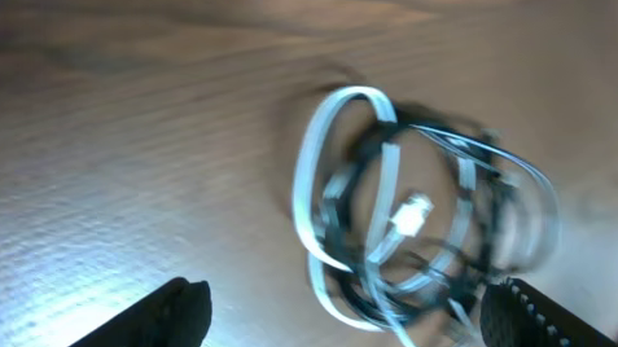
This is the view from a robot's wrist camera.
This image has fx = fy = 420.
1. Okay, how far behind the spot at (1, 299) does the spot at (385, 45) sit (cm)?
Around 7.9cm deeper.
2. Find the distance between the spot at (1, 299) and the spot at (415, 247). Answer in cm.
About 20.4cm, straight-line.
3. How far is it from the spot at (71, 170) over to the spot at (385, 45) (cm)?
About 16.6cm, straight-line.
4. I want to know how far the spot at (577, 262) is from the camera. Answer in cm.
38.5cm from the camera.
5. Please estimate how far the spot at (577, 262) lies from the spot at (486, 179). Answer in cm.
roughly 17.7cm
